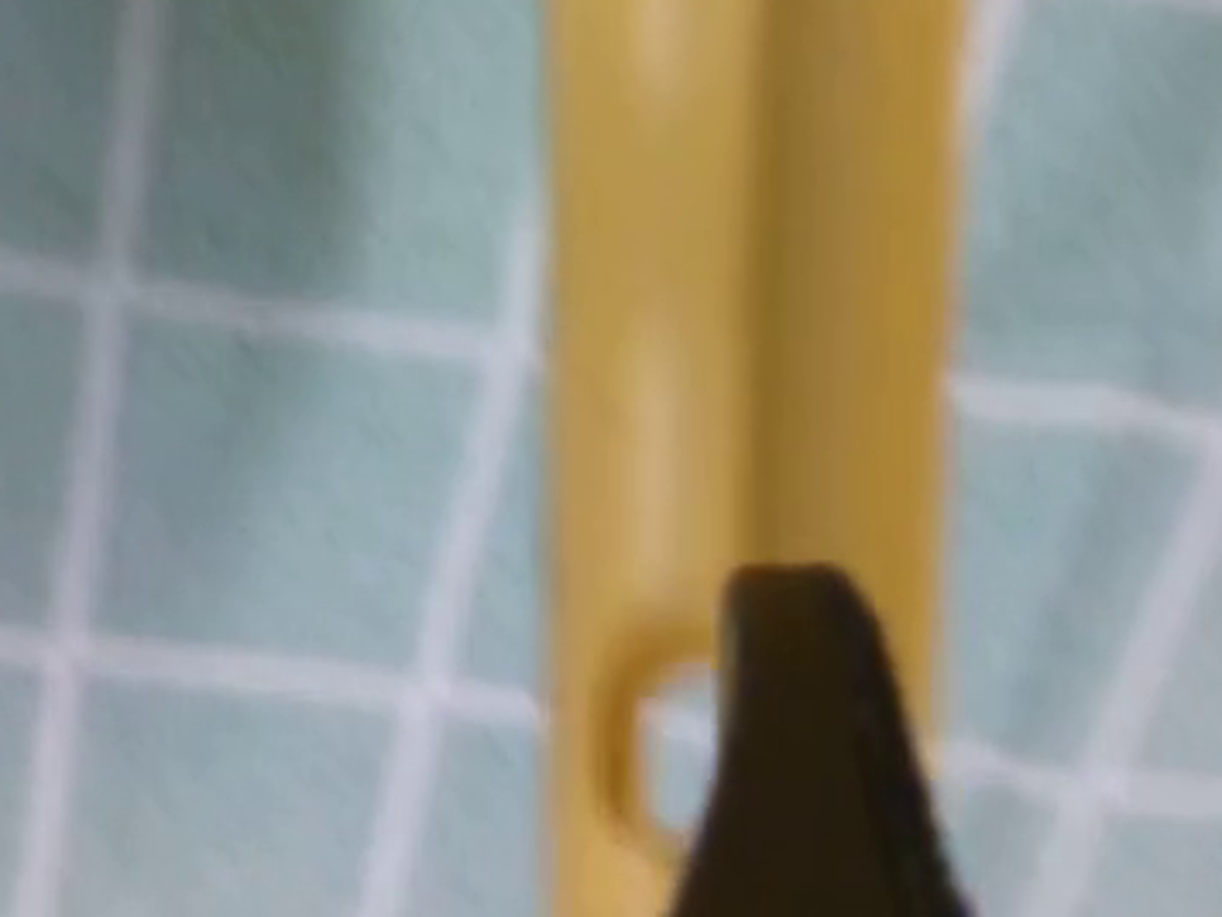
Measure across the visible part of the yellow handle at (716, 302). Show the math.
Real size ≈ 3.8 cm
Edges: (556, 307), (944, 296)
Size in the image = sqrt((944 - 556)^2 + (307 - 296)^2) = 388 px
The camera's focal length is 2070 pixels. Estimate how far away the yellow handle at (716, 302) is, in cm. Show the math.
Distance from the camera = focal length * real size / size in the image = 2070 * 3.8 / 388 = 20.3 cm
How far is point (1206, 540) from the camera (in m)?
0.28
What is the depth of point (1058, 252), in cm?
26.5
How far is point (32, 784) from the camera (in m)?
0.28
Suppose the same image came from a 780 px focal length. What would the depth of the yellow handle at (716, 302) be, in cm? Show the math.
Distance from the camera = focal length * real size / size in the image = 780 * 3.8 / 388 = 7.6 cm
